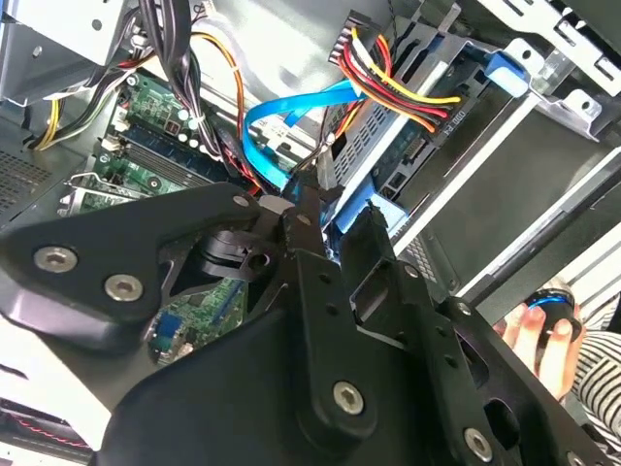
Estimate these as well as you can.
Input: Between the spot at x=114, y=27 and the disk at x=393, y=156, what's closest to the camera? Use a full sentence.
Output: Between the disk at x=393, y=156 and the spot at x=114, y=27, the nearer to the camera turns out to be the spot at x=114, y=27.
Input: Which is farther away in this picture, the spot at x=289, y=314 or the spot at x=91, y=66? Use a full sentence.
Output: Of the spot at x=289, y=314 and the spot at x=91, y=66, the one sitting further away is the spot at x=91, y=66.
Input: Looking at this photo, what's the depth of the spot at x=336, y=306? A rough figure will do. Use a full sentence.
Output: Along the camera's viewing axis, the spot at x=336, y=306 is 8 cm out.
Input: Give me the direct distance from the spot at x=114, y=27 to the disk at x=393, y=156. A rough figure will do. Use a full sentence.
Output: From the spot at x=114, y=27 to the disk at x=393, y=156 it is 12 cm.
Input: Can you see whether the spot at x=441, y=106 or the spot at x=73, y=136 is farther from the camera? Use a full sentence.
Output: From the camera's viewpoint, the farther of the spot at x=441, y=106 and the spot at x=73, y=136 is the spot at x=73, y=136.
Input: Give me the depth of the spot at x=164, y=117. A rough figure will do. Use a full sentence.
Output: The picture puts the spot at x=164, y=117 at a depth of 30 cm.
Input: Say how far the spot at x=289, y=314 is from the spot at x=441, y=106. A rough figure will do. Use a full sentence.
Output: Measured point to point, the spot at x=289, y=314 and the spot at x=441, y=106 are 12 cm apart.
